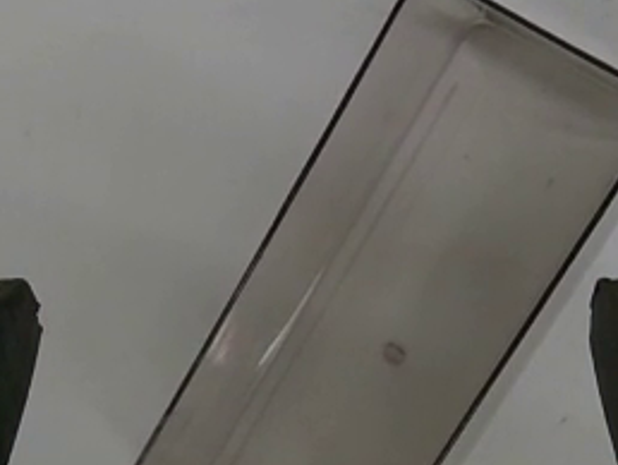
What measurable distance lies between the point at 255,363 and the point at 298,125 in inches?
3.42

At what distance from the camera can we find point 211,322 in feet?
1.155

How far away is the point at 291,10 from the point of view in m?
0.336

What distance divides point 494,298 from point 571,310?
2.5 cm

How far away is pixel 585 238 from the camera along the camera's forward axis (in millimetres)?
294

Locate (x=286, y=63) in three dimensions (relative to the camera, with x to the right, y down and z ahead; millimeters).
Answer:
(-8, -61, 337)

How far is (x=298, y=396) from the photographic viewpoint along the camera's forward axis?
0.336 m

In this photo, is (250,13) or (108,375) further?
(108,375)

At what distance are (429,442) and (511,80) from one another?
4.86 inches

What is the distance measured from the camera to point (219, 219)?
350 millimetres

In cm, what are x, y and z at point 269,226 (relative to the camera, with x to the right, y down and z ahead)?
(-1.4, -0.2, 34.1)

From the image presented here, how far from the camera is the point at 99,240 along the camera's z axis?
0.372m

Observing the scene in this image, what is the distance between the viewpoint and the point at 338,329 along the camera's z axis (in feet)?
1.082

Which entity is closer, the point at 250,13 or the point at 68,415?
the point at 250,13

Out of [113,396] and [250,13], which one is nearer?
[250,13]

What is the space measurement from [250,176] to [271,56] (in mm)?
44

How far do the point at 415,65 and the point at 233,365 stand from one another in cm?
12.6

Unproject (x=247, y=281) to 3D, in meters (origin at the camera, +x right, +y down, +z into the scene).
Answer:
(-0.022, 0.017, 0.337)

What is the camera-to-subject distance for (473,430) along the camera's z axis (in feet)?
1.018

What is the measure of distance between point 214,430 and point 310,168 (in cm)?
10.6

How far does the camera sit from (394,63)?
31.8cm
